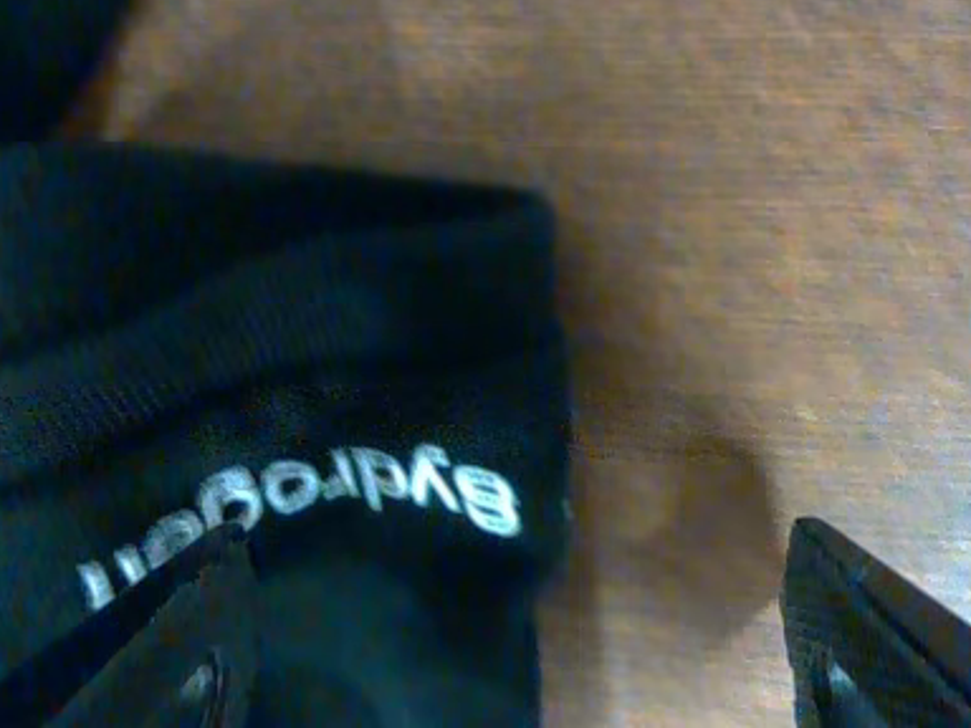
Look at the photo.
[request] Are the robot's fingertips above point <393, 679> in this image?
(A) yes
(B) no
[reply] (A)
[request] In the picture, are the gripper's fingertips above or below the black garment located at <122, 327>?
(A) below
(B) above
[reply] (A)
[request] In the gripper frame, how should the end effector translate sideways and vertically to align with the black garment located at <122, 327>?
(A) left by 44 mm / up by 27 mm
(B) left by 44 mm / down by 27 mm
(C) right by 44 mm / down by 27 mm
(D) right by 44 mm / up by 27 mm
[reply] (A)
